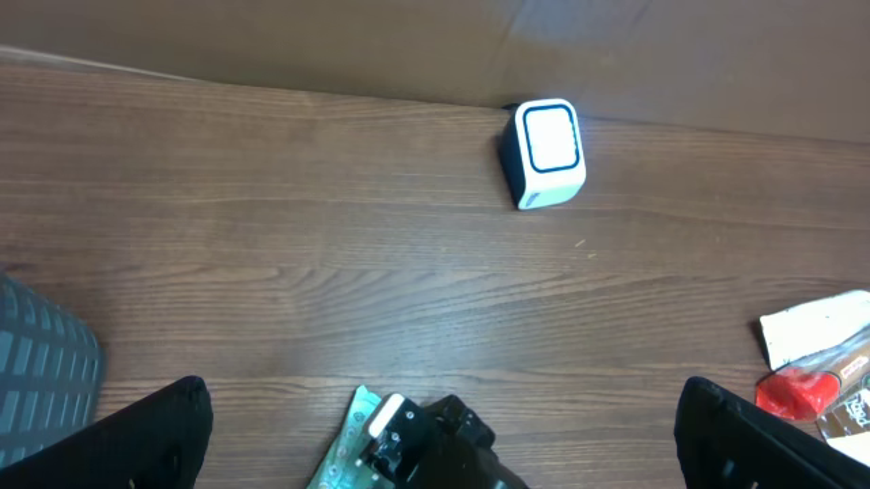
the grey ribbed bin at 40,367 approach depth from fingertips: 18.1 cm
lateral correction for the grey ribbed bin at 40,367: left
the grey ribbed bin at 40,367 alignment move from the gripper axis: left: 29.7 cm, then down: 15.3 cm
